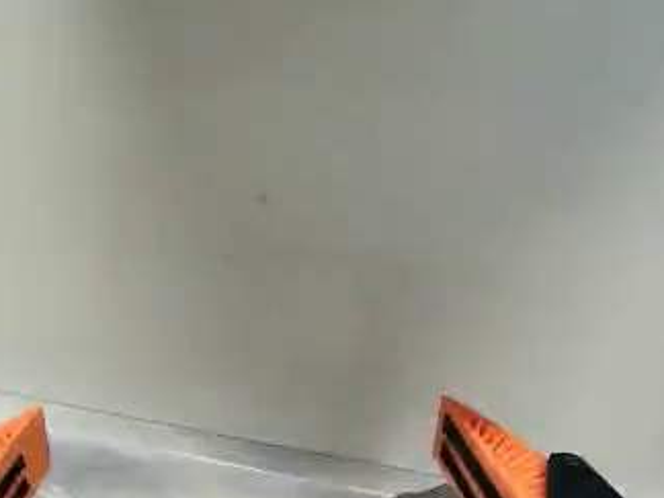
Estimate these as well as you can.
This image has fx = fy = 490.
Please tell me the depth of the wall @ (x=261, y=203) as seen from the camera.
about 26.7 centimetres
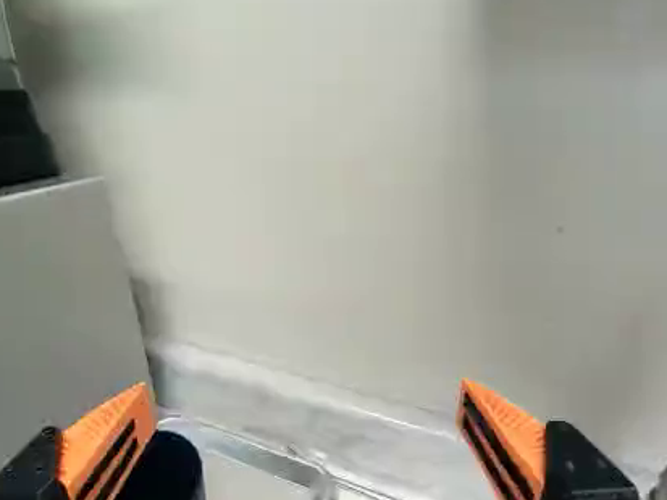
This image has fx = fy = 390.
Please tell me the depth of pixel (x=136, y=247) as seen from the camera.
about 45.6 centimetres
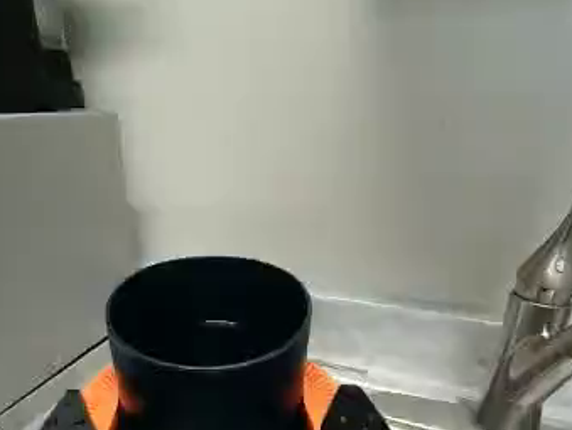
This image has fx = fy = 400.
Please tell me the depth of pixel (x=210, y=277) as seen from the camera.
about 16.8 centimetres
